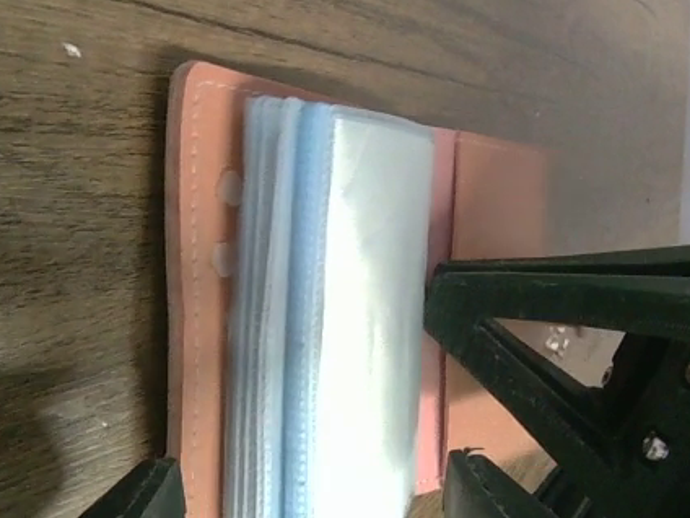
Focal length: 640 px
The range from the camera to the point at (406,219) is 147 mm.
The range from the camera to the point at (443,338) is 168 mm.
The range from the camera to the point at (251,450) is 114 mm.
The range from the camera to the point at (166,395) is 113 mm.
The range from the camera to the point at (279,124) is 113 mm.
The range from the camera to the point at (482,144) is 190 mm.
